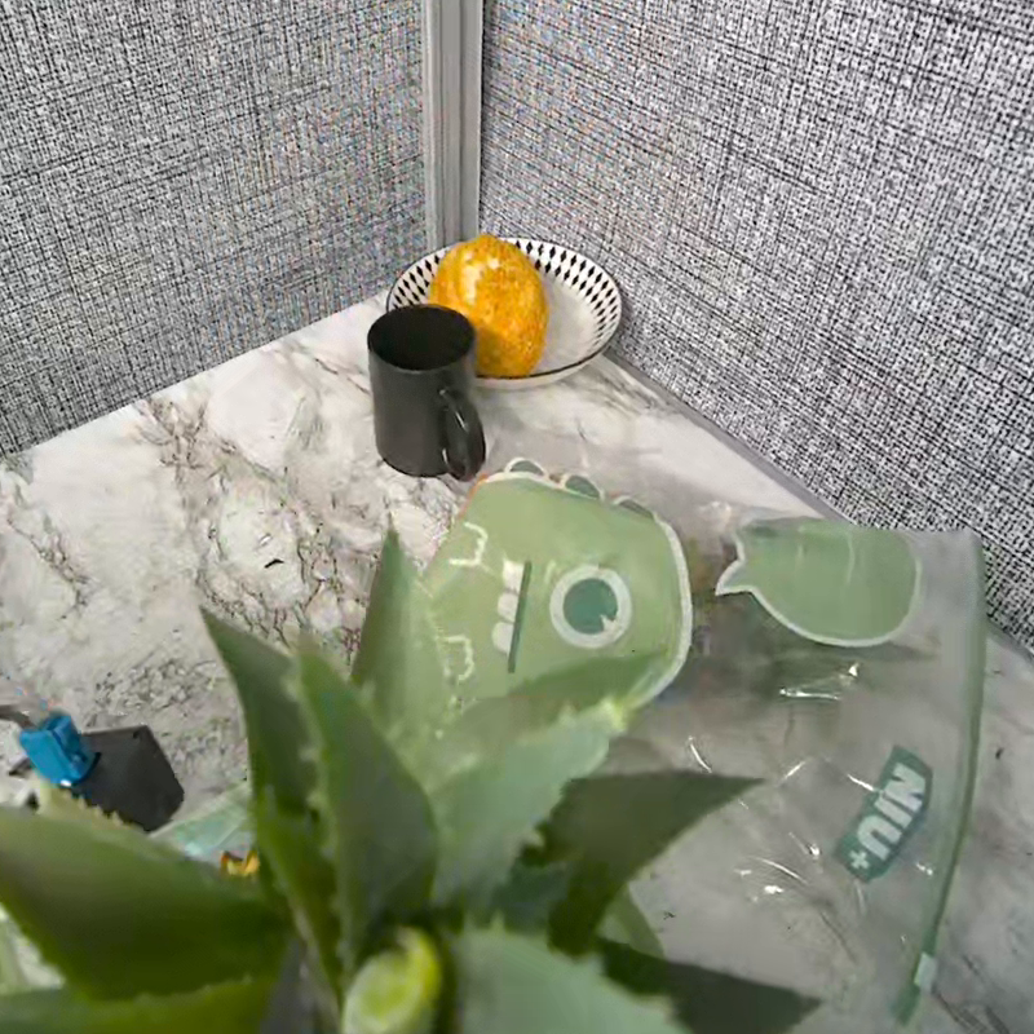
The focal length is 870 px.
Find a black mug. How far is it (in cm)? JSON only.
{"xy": [427, 425], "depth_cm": 64.7}
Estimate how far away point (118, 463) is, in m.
0.729
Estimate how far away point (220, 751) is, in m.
0.541
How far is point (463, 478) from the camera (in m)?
0.658
